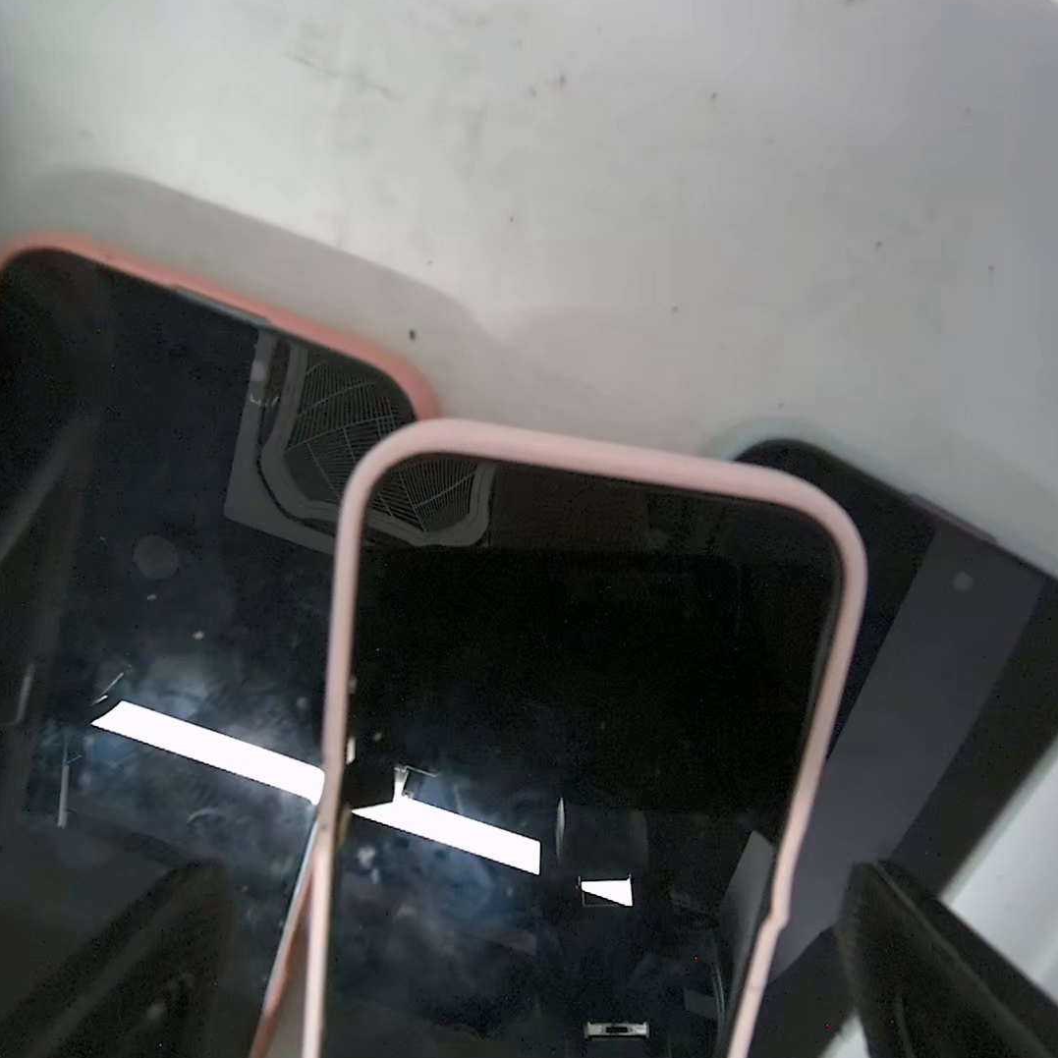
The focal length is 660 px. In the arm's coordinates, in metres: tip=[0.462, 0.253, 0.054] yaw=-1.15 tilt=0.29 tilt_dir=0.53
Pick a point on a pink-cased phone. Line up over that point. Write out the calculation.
Pink-cased phone: at (707, 474)
Going straight down, the gripper lands at: (527, 790)
Gap right in the image ≈ 0.027 m
Gap up in the image ≈ 0.058 m
Image right, in the arm's axes = (cos(yaw), sin(yaw)) = (cos(-1.15), sin(-1.15)) = (0.408, -0.913)
Image up, in the arm's axes = (-sin(yaw), cos(yaw)) = (0.913, 0.408)
Move = gap right × image right + gap up × image up = 0.027 × (0.408, -0.913) + 0.058 × (0.913, 0.408) = (0.064, -0.001) m
Goal = tip + move = (0.462, 0.253) + (0.064, -0.001) = (0.526, 0.252) m
Length of the move = √(0.064² + (-0.001)²) = 0.064 m
Lined up before moving (within 0.02 m)? 0.064 ≥ 0.02, so no
